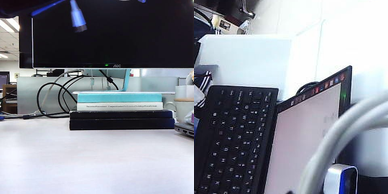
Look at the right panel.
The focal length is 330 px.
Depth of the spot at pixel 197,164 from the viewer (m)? 0.651 m.
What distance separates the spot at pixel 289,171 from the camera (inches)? 21.1 in.
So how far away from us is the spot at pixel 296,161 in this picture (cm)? 52.7 cm.
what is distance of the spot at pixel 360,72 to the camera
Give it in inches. 20.1 in.
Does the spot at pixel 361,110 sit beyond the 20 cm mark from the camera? Nope.
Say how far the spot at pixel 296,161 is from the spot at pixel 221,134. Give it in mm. 194 mm.
